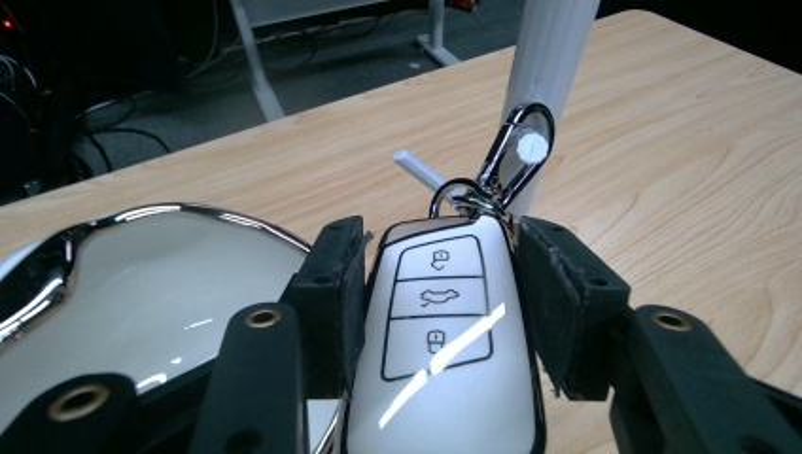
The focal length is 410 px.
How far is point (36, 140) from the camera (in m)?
1.267
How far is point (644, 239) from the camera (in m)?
0.283
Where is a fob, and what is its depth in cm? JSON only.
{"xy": [447, 390], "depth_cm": 7.8}
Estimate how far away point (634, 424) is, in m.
0.067
